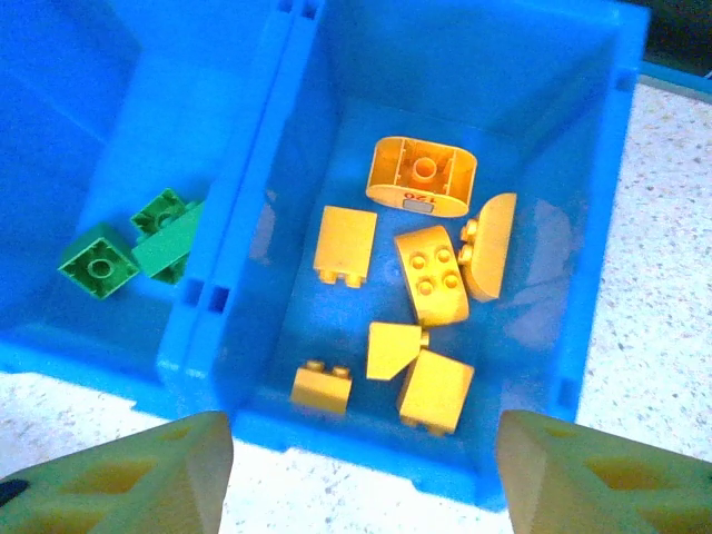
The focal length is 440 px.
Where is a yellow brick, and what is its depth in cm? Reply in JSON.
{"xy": [428, 261], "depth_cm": 26.5}
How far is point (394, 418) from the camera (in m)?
0.27
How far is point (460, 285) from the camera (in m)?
0.26
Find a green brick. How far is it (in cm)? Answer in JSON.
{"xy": [100, 261], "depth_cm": 27.2}
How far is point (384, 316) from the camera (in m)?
0.28
